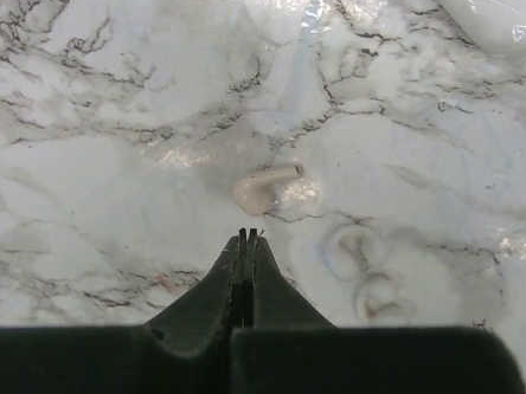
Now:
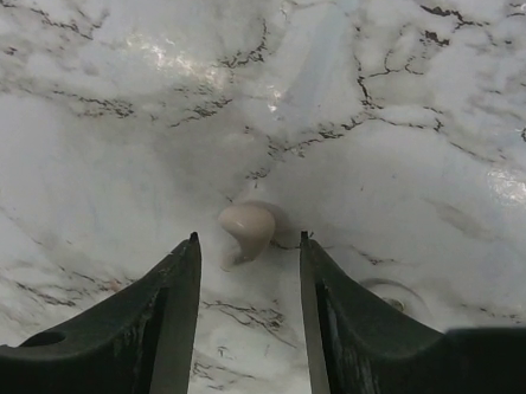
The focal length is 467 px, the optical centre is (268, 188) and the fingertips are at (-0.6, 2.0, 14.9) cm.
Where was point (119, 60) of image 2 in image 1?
[162, 99]
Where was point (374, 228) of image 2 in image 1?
[352, 194]
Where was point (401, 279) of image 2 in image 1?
[378, 232]
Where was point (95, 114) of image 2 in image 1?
[146, 140]
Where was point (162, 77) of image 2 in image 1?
[193, 106]
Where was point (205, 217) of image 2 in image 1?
[229, 207]
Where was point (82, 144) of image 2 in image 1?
[137, 165]
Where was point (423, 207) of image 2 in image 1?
[384, 171]
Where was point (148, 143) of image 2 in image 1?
[185, 156]
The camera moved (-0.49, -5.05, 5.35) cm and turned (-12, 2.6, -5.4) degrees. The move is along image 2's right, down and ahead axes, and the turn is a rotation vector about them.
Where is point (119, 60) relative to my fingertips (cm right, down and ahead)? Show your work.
Match in image 1: (162, 99)
Lens distortion: small
Without the rotation = (162, 99) rotated by (12, -2.6, 5.4) degrees = (146, -22)
Shift in y = -22 − 60 = -82 px
Pixels from centre = -22 − 188 = -210 px
Depth = (focal length × move down − pixels from centre × move ahead) ÷ shift = (467 × (-5.05) − (-210) × 5.35) ÷ (-82) = (-2358.35 − (-1123.5)) ÷ (-82) = -1234.85 ÷ (-82) = 15.1 cm
Right of the camera = (x − centre x) × depth ÷ focal length = (119 − 268) × 15.1 ÷ 467 = -4.8 cm
Down from the camera = (y − centre y) × depth ÷ focal length = (60 − 188) × 15.1 ÷ 467 = -4.1 cm
From the fingertips = (right, down, depth) − fingertips = (-4.8, -4.1, 15.1) − (-0.6, 2.0, 14.9) = (-4.2, -6.1, 0.2) cm
Between the fingers? no
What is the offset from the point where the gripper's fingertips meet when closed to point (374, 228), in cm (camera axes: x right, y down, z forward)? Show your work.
Match in image 1: (352, 194)
Lens distortion: small
Without the rotation = (352, 194) rotated by (12, -2.6, 5.4) degrees = (335, 102)
Shift in y = 102 − 228 = -126 px
Pixels from centre = 102 − 188 = -86 px
Depth = (focal length × move down − pixels from centre × move ahead) ÷ shift = (467 × (-5.05) − (-86) × 5.35) ÷ (-126) = (-2358.35 − (-460.1)) ÷ (-126) = -1898.25 ÷ (-126) = 15.1 cm
Right of the camera = (x − centre x) × depth ÷ focal length = (374 − 268) × 15.1 ÷ 467 = 3.4 cm
Down from the camera = (y − centre y) × depth ÷ focal length = (228 − 188) × 15.1 ÷ 467 = 1.3 cm
From the fingertips = (right, down, depth) − fingertips = (3.4, 1.3, 15.1) − (-0.6, 2.0, 14.9) = (4.0, -0.7, 0.2) cm
Between the fingers? maybe
